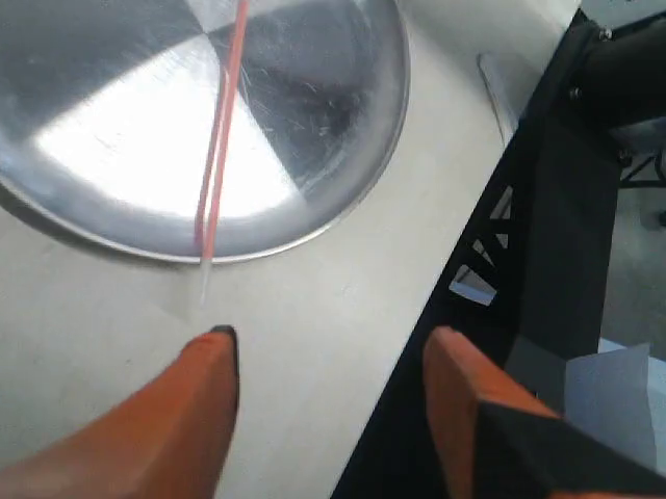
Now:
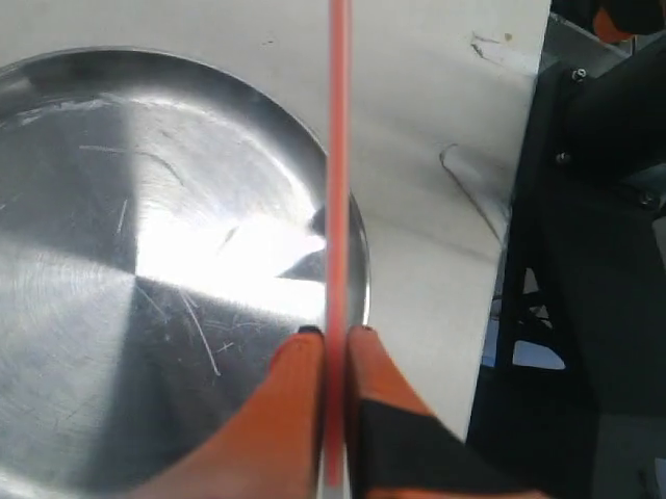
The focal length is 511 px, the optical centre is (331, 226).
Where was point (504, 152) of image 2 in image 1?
[525, 77]
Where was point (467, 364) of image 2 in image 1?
[451, 231]
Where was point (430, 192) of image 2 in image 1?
[462, 82]
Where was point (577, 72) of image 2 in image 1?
[604, 33]
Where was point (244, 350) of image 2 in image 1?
[280, 140]
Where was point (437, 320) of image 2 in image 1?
[438, 187]
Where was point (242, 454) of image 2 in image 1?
on the gripper
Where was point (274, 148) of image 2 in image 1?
out of view
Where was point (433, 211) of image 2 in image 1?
[460, 98]
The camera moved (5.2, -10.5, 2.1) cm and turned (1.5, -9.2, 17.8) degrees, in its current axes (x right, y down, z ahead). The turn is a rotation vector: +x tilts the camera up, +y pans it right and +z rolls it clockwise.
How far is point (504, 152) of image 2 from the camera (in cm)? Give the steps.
In image 1: (525, 77)
Lens distortion: small
Corrected for the turn = (525, 77) rotated by (-1.5, 9.2, -17.8) degrees = (564, 13)
Disparity in y = 13 - 152 = -139 px
Pixels from centre = 13 - 226 = -213 px
Depth = (focal length × move down - pixels from centre × move ahead) / disparity = (511 × (-10.5) - (-213) × 2.1) / (-139) = (-5365.5 - (-447.3)) / (-139) = -4918.2 / (-139) = 35.4 cm
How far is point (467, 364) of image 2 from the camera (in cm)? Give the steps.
In image 1: (451, 231)
Lens distortion: small
Corrected for the turn = (451, 231) rotated by (-1.5, 9.2, -17.8) degrees = (538, 193)
Disparity in y = 193 - 364 = -171 px
Pixels from centre = 193 - 226 = -33 px
Depth = (focal length × move down - pixels from centre × move ahead) / disparity = (511 × (-10.5) - (-33) × 2.1) / (-171) = (-5365.5 - (-69.3)) / (-171) = -5296.2 / (-171) = 31.0 cm
